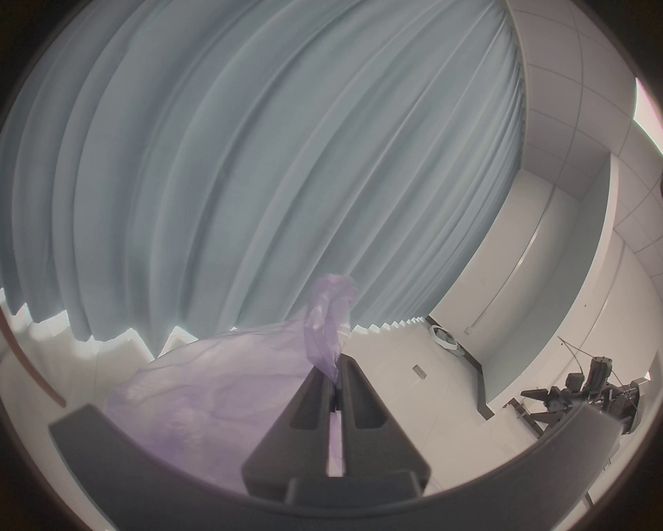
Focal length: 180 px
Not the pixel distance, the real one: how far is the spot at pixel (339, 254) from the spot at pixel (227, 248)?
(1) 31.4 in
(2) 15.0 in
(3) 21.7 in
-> 2
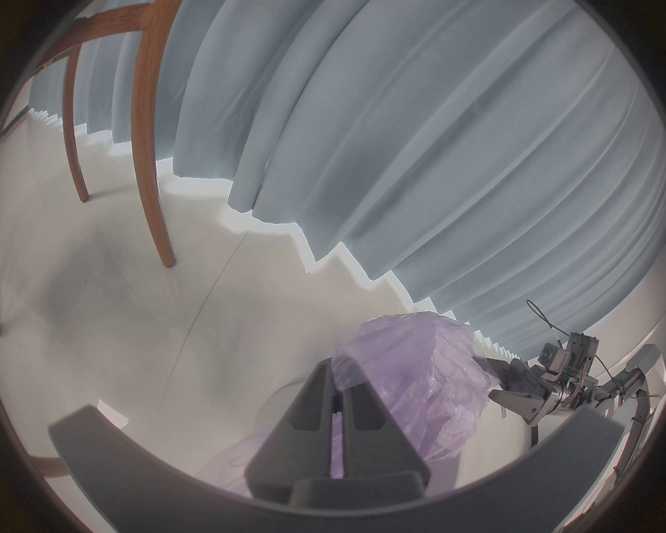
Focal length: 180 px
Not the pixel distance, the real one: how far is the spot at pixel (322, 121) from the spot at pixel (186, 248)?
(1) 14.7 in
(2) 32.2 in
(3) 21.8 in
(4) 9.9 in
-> 1
